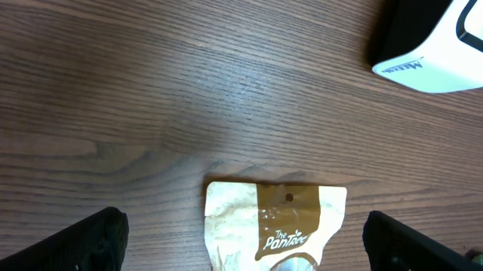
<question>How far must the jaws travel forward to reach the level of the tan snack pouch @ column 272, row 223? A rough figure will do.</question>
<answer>8 cm</answer>
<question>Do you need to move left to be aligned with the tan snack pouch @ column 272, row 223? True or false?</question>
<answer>False</answer>
